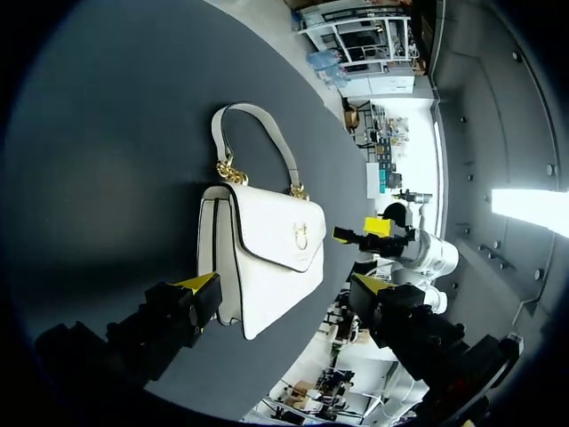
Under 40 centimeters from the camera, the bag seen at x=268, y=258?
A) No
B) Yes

B

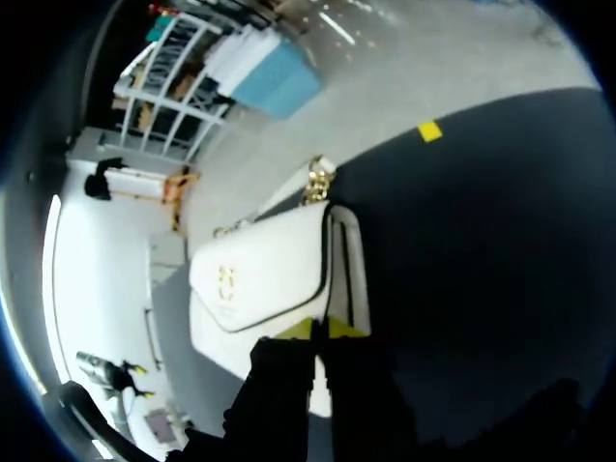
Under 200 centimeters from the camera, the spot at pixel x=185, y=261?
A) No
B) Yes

A

